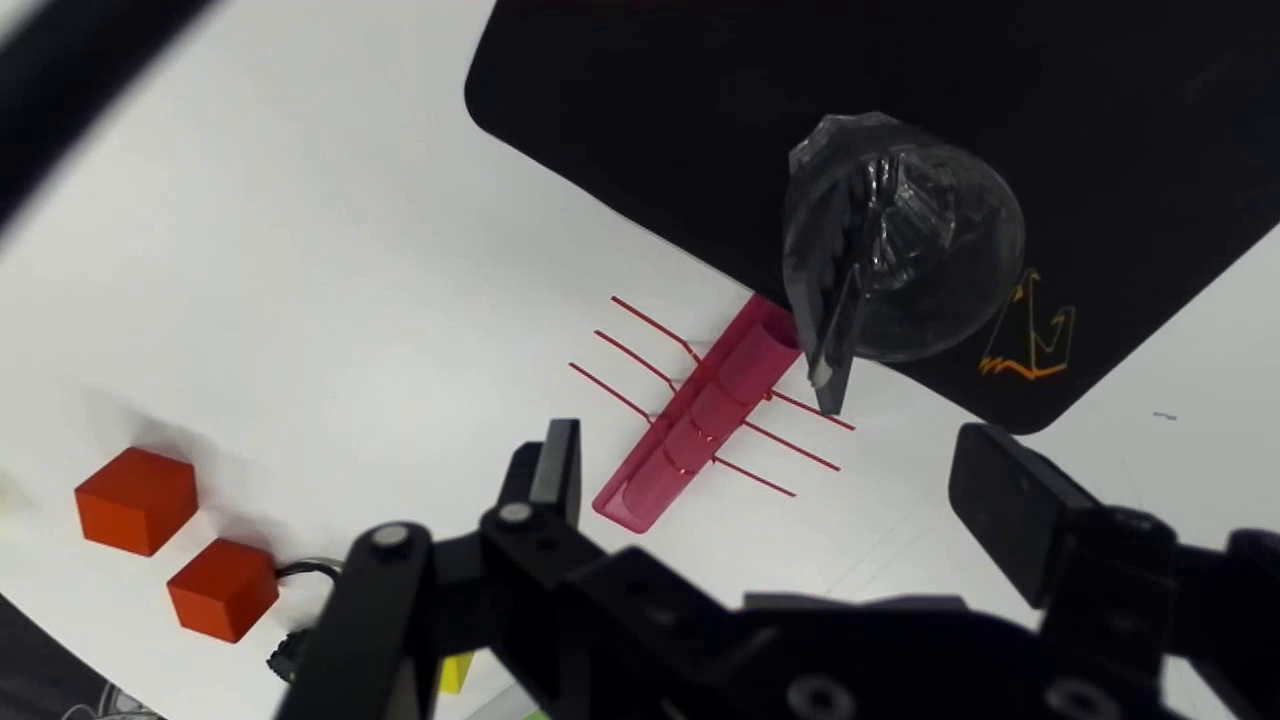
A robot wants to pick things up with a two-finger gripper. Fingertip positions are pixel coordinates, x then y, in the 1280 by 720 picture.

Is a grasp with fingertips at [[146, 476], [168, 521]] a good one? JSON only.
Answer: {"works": false, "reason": "too_narrow"}

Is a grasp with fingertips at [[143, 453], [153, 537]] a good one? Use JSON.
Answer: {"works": true}

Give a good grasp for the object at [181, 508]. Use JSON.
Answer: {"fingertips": [[92, 453], [195, 534]]}

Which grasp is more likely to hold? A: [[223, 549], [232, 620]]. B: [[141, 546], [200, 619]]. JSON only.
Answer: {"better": "A", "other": "misses"}

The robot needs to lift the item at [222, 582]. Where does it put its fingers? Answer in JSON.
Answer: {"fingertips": [[187, 549], [267, 619]]}

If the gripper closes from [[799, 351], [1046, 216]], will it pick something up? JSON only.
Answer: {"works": true}

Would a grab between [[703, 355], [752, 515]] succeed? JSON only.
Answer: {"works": false, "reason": "misses"}

